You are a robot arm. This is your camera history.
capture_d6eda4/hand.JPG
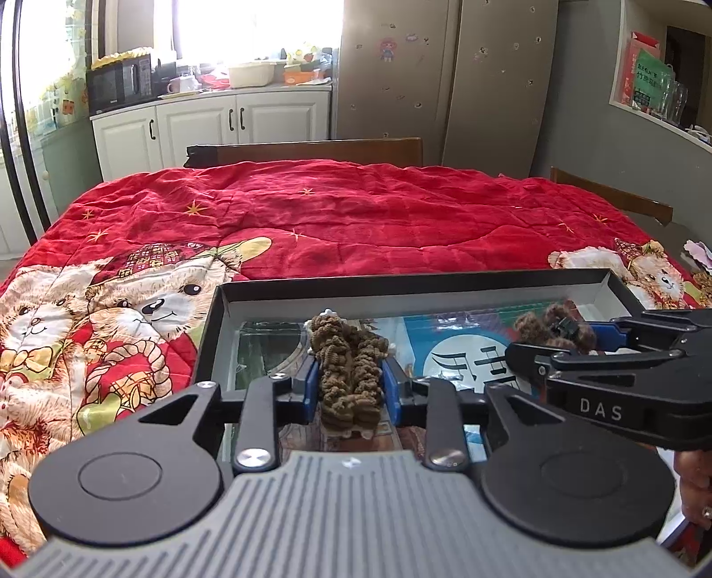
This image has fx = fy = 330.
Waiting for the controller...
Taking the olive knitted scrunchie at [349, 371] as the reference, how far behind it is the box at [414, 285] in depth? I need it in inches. 3.0 in
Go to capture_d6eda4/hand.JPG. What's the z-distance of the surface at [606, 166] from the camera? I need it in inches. 36.8 in
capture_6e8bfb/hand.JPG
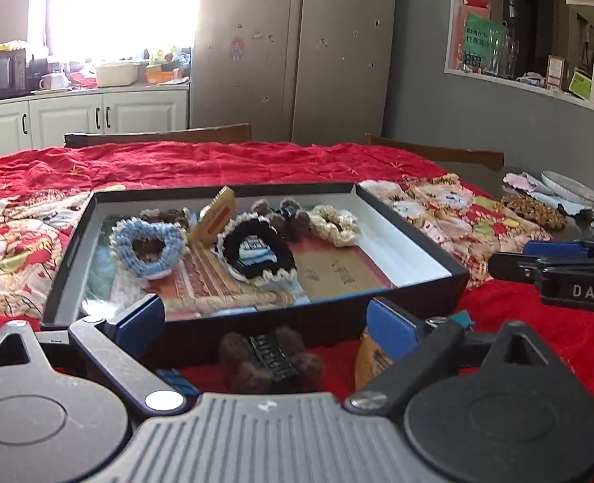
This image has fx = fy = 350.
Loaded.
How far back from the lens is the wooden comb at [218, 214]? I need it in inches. 12.7 in
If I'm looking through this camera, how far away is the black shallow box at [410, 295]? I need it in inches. 9.9 in
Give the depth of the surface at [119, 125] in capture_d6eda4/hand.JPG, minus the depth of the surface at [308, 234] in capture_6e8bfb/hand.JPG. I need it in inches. 37.5 in
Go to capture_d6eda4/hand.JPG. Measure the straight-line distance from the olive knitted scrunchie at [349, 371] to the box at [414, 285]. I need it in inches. 3.7 in
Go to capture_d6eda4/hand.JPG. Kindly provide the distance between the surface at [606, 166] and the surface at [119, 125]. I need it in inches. 91.3 in
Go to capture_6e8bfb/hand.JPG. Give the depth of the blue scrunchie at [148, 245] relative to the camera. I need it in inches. 11.6 in
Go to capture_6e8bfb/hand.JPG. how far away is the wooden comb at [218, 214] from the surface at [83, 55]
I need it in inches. 86.5 in
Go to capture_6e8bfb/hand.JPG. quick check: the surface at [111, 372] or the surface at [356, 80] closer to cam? the surface at [111, 372]
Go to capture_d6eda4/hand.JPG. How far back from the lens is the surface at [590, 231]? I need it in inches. 14.8 in
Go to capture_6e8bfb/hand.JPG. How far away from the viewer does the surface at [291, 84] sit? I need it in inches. 56.4 in
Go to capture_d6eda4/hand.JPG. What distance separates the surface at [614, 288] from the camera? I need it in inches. 9.0 in
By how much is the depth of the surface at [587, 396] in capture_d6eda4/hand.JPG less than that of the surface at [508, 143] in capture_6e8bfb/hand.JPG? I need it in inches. 36.2 in
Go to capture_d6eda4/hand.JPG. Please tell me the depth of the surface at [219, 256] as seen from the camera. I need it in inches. 11.2 in
